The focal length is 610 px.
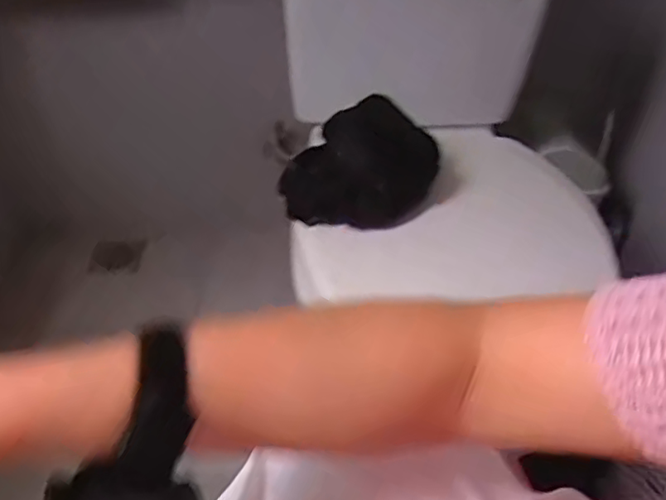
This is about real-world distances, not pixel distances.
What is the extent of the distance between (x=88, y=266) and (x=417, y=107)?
0.788 m

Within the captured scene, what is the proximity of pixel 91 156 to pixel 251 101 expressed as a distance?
0.358 metres

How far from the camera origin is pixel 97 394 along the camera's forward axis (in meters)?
0.255

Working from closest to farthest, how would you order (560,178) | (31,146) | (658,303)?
(658,303) → (560,178) → (31,146)

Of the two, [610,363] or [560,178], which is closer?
[610,363]

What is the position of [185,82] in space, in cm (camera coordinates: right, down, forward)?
(-33.6, -38.3, 140.2)

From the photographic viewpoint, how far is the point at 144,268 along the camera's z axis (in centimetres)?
134.2

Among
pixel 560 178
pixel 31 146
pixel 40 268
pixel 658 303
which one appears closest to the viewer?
pixel 658 303

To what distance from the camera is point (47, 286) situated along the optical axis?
4.262ft

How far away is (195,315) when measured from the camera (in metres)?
1.450

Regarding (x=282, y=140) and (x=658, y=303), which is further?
(x=282, y=140)

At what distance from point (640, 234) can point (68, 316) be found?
1147 mm

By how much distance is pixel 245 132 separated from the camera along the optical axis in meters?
1.423

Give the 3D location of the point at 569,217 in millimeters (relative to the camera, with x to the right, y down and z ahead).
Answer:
(283, -39, 733)

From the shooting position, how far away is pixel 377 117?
705 millimetres

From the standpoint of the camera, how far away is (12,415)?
9.52 inches

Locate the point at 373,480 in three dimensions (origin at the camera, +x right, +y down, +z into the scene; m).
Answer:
(0.024, 0.136, 0.361)

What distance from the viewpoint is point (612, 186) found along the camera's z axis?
42.86 inches

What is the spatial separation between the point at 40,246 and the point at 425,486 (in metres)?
1.122

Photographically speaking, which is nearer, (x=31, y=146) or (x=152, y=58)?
(x=31, y=146)

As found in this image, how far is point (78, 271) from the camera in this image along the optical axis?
1322 millimetres

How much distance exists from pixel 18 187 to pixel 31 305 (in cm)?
26.9

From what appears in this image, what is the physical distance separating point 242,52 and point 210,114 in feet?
0.746
